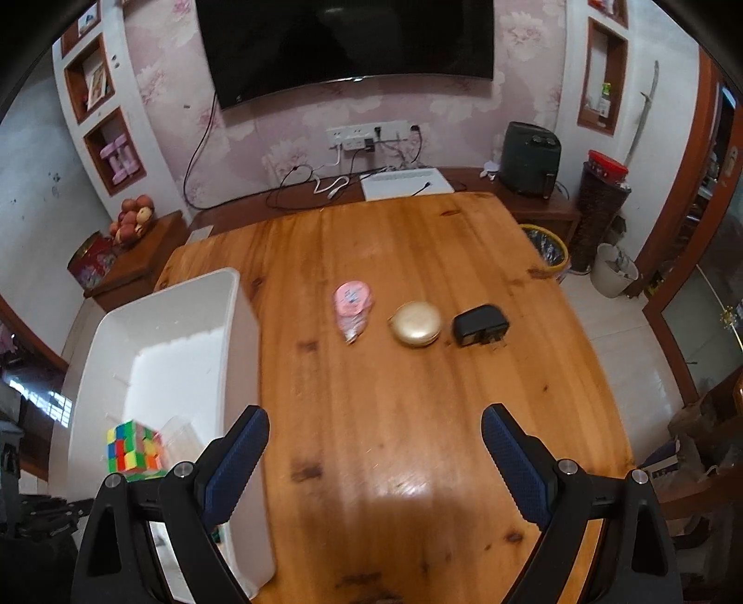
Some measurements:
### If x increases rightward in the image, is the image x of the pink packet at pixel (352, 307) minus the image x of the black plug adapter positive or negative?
negative

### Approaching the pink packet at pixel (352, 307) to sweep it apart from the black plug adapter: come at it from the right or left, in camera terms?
right

